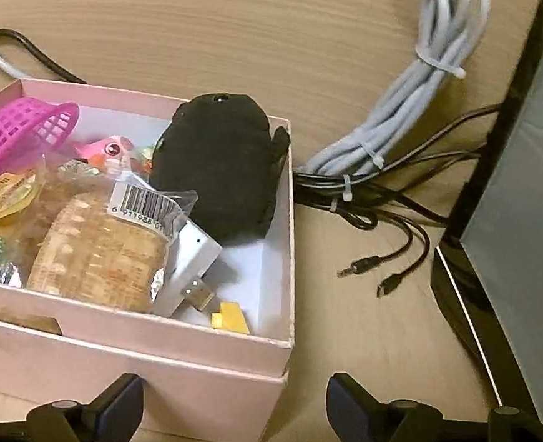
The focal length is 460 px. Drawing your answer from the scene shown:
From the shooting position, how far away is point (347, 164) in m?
0.327

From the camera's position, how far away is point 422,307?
28.8 centimetres

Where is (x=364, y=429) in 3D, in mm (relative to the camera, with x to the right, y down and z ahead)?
(22, 46, 98)

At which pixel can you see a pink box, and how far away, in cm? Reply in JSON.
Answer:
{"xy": [40, 342], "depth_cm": 14.9}

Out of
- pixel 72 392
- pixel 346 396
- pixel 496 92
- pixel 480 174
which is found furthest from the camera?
pixel 496 92

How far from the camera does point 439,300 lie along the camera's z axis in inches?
11.52

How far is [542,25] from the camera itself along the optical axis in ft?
0.718

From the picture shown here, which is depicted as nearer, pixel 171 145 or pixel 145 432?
pixel 145 432

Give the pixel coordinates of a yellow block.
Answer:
(230, 317)

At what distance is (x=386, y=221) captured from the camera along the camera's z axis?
14.21 inches

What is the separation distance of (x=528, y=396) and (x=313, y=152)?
0.232 meters

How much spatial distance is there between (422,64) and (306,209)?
0.135 metres

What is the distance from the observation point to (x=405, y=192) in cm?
34.7

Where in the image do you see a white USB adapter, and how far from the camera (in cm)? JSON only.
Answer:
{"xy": [193, 255], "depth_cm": 22.1}

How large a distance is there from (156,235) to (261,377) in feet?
0.278

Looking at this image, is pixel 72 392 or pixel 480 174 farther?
pixel 480 174

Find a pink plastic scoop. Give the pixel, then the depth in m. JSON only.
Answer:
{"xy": [9, 133], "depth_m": 0.235}

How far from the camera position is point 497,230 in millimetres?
253

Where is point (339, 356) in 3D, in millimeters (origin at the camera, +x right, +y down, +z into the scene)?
(36, 70, 240)

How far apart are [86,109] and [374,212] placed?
0.713ft

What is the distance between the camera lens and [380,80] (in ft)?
1.074

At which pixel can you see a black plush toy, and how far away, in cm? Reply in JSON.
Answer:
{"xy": [221, 167], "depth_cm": 25.3}
